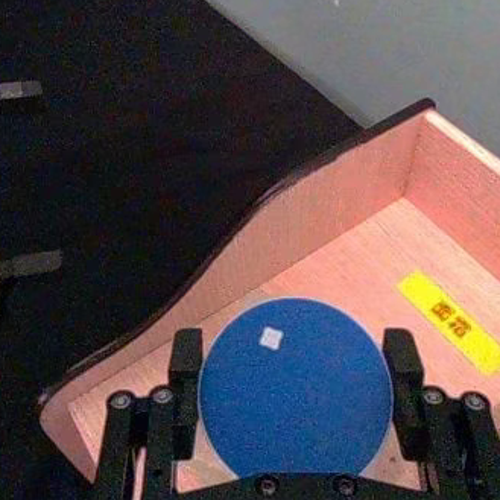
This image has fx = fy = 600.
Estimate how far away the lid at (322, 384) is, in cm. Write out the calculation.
True span ≈ 4.8 cm
Opposite edges: (201, 390), (389, 382)
Apparent span = √((389 - 201)² + (390 - 382)²) = 188 px
Distance from the camera = focal length · true span / apparent span = 600 · 4.8 / 188 = 15.3 cm
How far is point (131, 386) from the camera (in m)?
0.226
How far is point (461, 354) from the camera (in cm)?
23.1
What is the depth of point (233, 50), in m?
0.508
